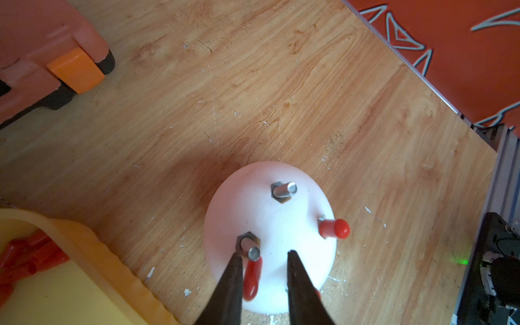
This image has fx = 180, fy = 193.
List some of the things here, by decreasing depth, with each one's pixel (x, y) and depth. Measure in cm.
red plastic cap: [60, 257], 17.0 cm
white round disc: [244, 203], 13.1 cm
red plastic cap: [338, 228], 11.0 cm
metal bolt: [288, 189], 11.0 cm
metal bolt: [249, 248], 11.0 cm
red plastic cap: [253, 272], 10.3 cm

